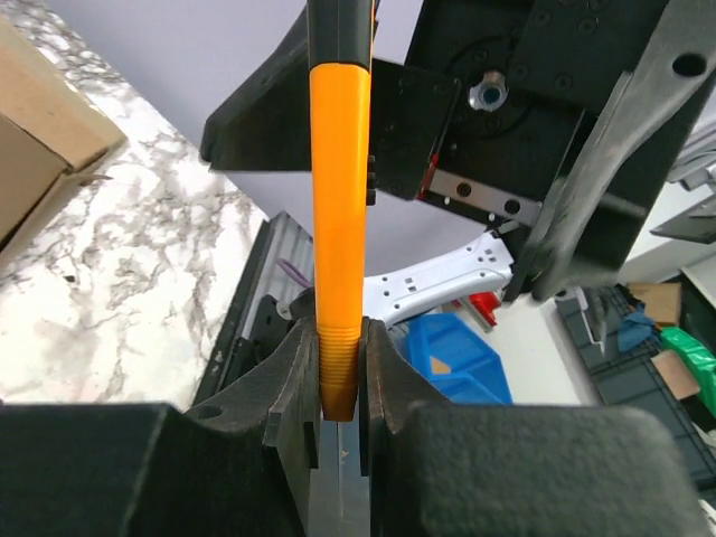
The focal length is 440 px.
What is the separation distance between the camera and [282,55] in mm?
136

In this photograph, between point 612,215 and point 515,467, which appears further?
point 612,215

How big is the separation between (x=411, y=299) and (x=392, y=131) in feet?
1.038

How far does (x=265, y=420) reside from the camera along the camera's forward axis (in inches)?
2.62

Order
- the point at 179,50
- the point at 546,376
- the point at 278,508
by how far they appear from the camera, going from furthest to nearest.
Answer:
the point at 546,376 > the point at 179,50 > the point at 278,508

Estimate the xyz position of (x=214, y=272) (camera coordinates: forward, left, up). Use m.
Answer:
(0.558, 0.188, 0.002)

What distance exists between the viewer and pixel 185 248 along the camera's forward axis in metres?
0.537

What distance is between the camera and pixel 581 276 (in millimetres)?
162

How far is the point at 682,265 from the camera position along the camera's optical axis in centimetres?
240.3

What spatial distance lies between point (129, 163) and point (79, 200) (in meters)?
0.102

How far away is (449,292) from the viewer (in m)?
0.488

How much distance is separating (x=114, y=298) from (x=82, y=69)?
1.064ft

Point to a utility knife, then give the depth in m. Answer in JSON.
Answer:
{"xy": [338, 201], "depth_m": 0.113}

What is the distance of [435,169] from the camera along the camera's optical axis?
186 millimetres

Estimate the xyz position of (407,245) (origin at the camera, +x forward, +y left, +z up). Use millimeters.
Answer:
(830, -87, 54)

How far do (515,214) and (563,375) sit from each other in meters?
2.401

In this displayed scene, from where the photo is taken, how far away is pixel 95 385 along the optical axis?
0.367 metres

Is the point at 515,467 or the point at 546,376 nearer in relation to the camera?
the point at 515,467
